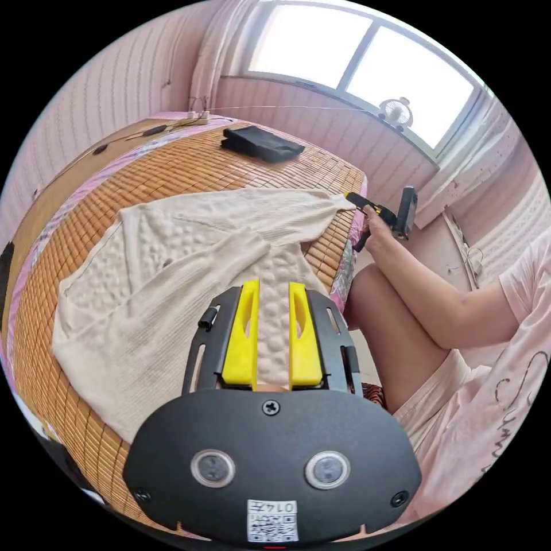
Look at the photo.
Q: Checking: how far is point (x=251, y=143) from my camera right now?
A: 495 millimeters.
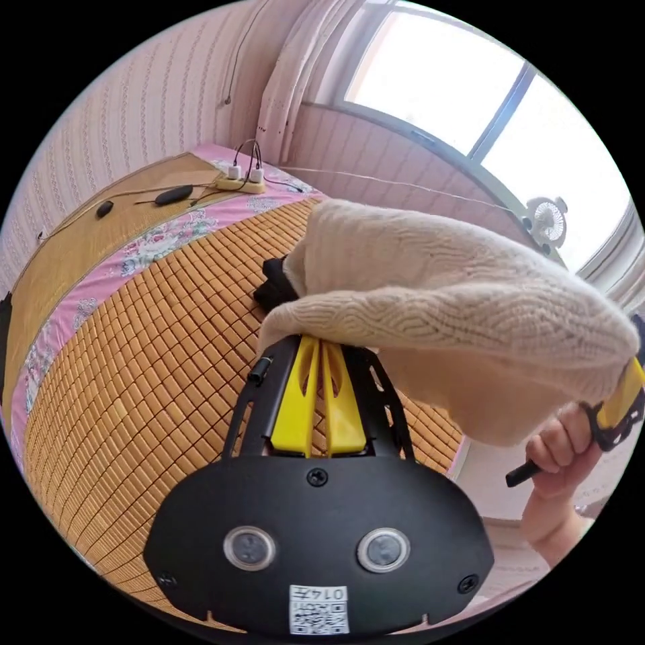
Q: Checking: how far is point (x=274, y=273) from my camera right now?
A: 291 millimeters.
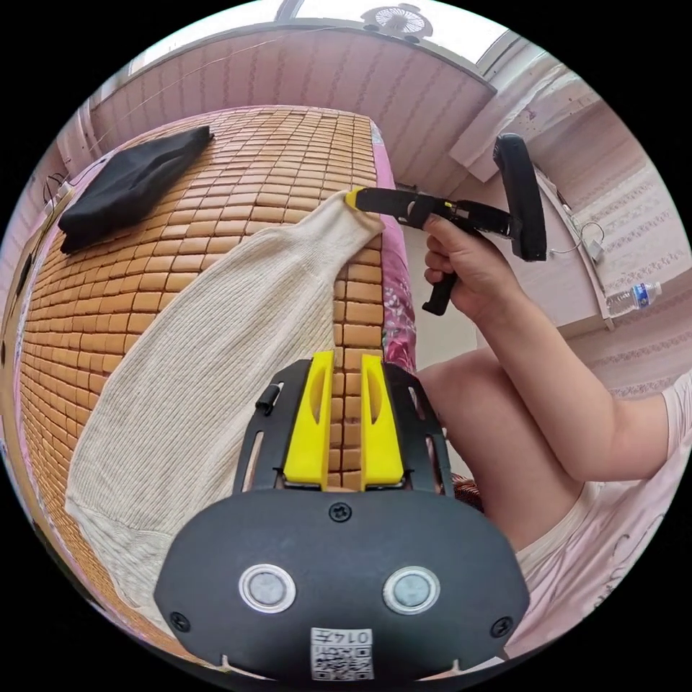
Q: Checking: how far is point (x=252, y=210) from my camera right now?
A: 207 millimeters.
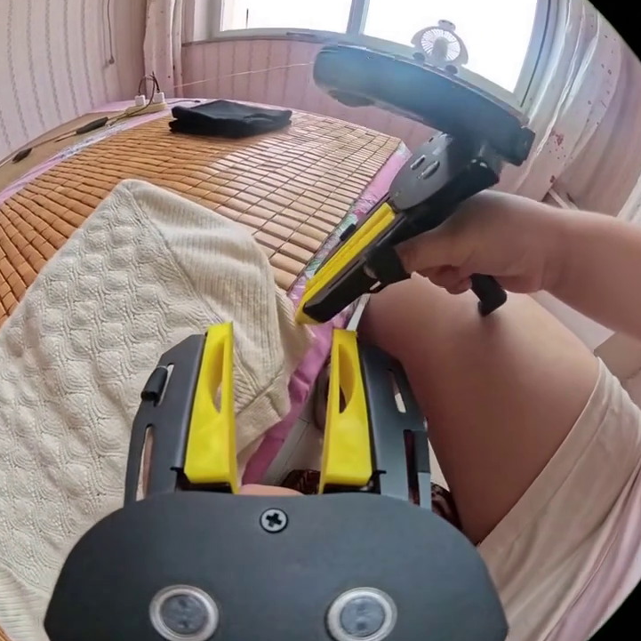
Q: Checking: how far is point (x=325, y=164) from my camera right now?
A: 500 millimeters.
